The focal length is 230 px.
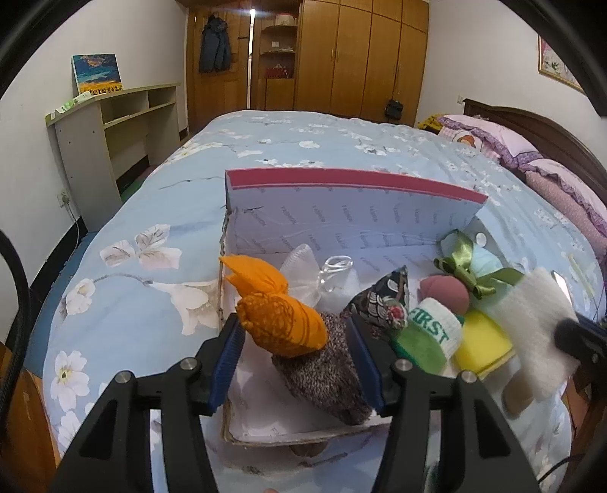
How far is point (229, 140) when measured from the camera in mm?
542

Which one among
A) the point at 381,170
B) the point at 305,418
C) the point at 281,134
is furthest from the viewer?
the point at 281,134

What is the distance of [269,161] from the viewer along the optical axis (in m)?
0.42

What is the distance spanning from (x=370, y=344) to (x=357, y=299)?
7.6 centimetres

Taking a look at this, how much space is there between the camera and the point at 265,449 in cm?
11.1

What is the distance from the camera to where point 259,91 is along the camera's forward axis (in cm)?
234.3

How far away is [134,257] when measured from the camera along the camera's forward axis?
0.20m

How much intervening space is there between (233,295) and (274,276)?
0.187 feet

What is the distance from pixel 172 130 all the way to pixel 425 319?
7.126 feet

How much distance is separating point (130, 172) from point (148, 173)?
0.630 feet

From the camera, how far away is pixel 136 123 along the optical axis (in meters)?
1.33

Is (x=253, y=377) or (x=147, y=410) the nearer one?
(x=147, y=410)

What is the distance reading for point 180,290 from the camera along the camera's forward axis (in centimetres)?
18.4

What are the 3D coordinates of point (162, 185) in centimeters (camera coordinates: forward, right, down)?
(33.7, -22.4, -12.6)

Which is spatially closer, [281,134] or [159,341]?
[159,341]

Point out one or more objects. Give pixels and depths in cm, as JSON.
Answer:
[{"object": "blue flowered bed", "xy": [159, 212], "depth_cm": 27.0}, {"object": "yellow sponge", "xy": [482, 345], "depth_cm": 14.1}, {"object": "pinkish ball", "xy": [444, 292], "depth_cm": 16.7}, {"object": "orange knotted cloth", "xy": [280, 322], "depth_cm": 9.8}, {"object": "open pink-edged box", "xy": [352, 212], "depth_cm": 20.3}, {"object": "dark patterned pouch", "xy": [386, 299], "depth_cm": 14.6}]

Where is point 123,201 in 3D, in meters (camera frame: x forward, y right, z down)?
(1.333, -1.245, -0.419)

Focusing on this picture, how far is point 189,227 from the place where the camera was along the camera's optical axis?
243 millimetres
